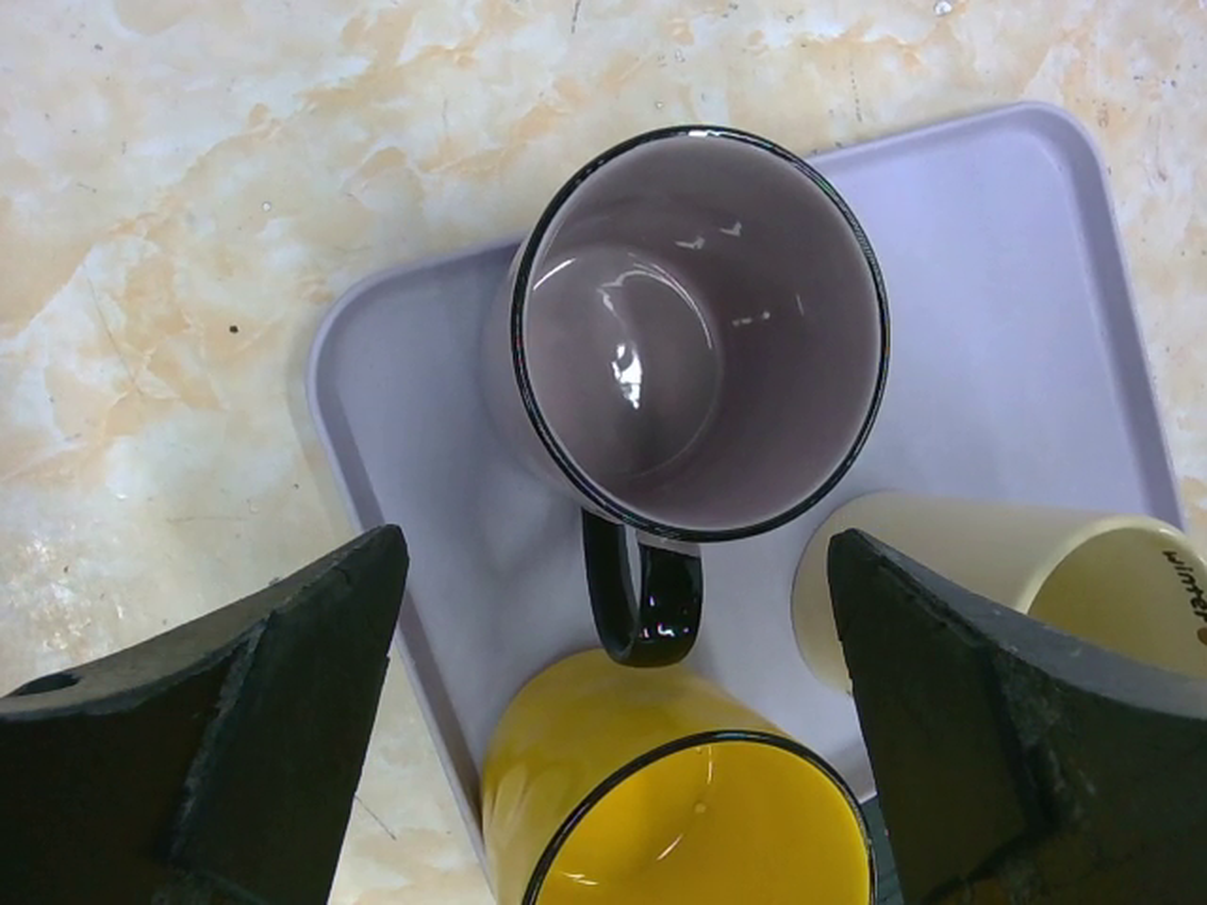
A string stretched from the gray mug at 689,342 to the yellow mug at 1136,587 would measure 148mm.
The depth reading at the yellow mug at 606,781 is 156mm.
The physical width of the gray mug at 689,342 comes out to 84mm.
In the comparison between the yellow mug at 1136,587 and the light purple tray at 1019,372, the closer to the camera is the yellow mug.
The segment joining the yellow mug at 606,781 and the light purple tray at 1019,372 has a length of 234mm.
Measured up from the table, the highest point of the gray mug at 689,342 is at 89mm.
